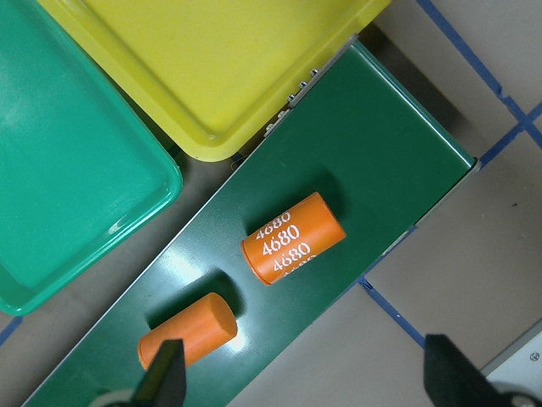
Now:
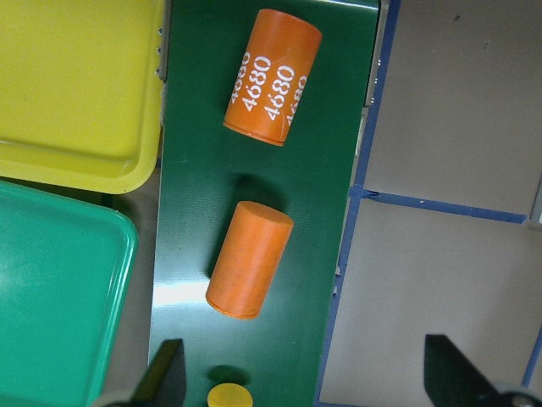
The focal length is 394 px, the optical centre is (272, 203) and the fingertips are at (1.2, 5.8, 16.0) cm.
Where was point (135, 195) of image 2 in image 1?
[197, 163]
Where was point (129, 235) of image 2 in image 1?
[174, 190]
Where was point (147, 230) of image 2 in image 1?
[188, 195]
